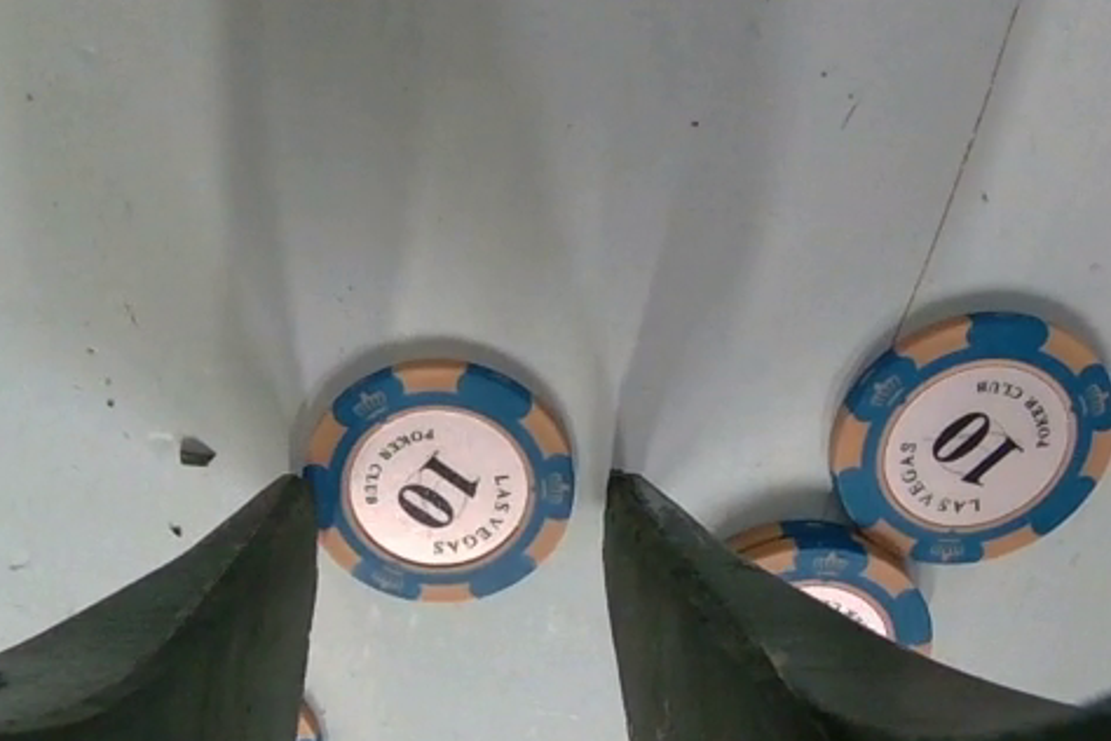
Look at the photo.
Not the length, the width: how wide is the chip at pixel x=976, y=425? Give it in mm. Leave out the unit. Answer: 40
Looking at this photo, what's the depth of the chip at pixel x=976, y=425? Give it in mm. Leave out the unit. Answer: 143
